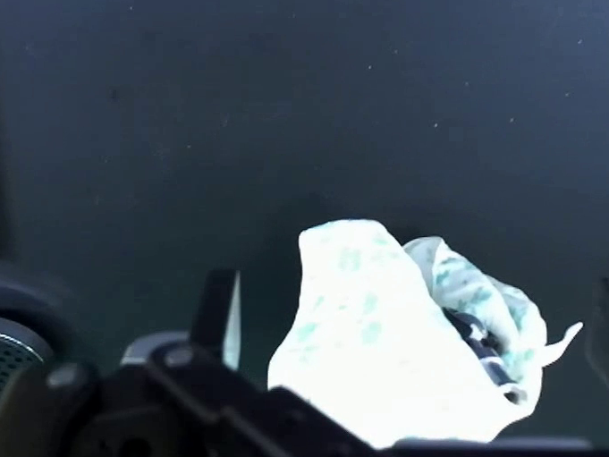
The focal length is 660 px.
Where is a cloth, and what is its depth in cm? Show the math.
Location: (373, 357)
Edge pixels: (302, 282), (530, 412)
Apparent span = sqrt((530 - 302)**2 + (412 - 282)**2) = 262 px
Real span ~ 11.7 cm
Distance = focal length * real span / apparent span = 660 * 11.7 / 262 = 29.5 cm
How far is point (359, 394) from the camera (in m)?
0.267
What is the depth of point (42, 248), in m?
0.446
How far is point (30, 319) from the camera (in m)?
0.482
